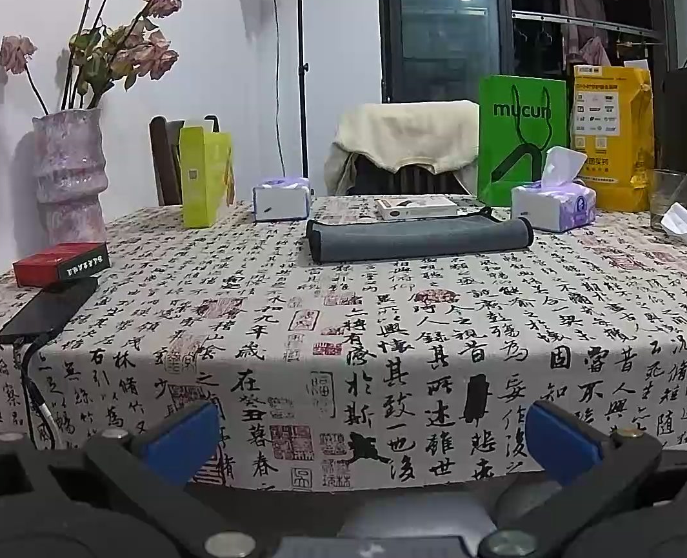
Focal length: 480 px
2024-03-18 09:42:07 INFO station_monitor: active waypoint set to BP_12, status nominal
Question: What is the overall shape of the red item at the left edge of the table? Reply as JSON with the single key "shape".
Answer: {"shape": "rectangular box"}

Question: How far is the yellow bag near (611, 134) to the green bag near (522, 140)? Answer in cm.
Answer: 19.5 cm

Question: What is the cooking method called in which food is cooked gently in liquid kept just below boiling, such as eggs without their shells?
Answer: Poaching

Question: How much distance separates the camera from the cream cloth near (405, 134)? Answer in cm.
Answer: 172.9 cm

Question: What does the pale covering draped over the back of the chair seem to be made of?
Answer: It seems to be made of soft fabric.

Question: depth from camera for the spot at pixel (350, 13)
Answer in cm.
Answer: 209.4 cm

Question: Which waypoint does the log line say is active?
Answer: BP_12

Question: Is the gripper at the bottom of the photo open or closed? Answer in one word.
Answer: Open

